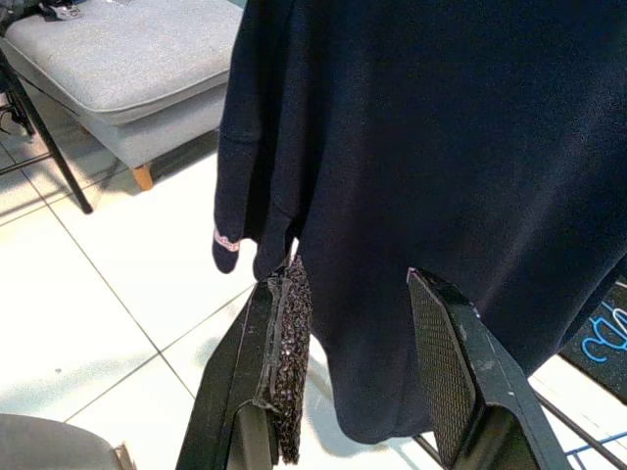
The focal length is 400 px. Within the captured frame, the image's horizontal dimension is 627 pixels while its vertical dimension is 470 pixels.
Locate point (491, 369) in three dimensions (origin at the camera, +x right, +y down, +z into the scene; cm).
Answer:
(3.2, 2.5, 7.2)

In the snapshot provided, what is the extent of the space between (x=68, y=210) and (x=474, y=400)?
114.9cm

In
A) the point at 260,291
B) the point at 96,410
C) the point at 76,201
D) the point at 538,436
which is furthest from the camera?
the point at 76,201

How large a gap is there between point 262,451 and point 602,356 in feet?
3.29

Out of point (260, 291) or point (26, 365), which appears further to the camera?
point (26, 365)

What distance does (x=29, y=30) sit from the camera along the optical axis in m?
0.91

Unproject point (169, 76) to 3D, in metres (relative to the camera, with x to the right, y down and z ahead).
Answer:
(-0.312, -0.336, 0.863)

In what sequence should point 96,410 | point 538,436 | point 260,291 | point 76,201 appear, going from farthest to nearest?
1. point 76,201
2. point 96,410
3. point 260,291
4. point 538,436

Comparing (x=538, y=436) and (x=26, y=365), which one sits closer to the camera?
(x=538, y=436)

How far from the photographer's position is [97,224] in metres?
0.99

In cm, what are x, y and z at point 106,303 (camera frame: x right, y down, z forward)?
(-46.2, 16.2, 88.3)

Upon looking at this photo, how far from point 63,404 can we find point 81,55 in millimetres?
719

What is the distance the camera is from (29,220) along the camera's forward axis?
38.78 inches

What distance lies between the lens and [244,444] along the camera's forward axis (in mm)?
65

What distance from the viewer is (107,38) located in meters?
0.90

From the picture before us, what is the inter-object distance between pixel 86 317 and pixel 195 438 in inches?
36.51

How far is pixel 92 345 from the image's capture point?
81.4 cm

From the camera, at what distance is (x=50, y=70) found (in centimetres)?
85.6

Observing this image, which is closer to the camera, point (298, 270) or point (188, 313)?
point (298, 270)

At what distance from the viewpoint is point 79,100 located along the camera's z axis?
0.82 meters

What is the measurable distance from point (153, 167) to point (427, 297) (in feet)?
3.77

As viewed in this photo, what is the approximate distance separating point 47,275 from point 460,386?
1.04 m

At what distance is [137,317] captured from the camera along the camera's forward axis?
2.881 ft
